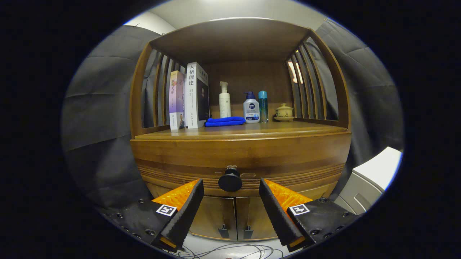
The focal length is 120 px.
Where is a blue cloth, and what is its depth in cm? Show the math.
Location: (231, 121)
Edge pixels: (205, 122), (244, 120)
Size in the image = √((244 - 205)² + (122 - 120)²) = 39 px
Actual size ≈ 13.3 cm
Distance from the camera = focal length · actual size / size in the image = 120 · 13.3 / 39 = 40.9 cm
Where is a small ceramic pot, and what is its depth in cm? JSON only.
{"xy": [283, 112], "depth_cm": 43.0}
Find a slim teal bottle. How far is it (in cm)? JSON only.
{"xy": [263, 94], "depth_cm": 42.4}
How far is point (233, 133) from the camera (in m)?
0.219
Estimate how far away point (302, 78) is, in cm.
36.0
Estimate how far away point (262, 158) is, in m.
0.204
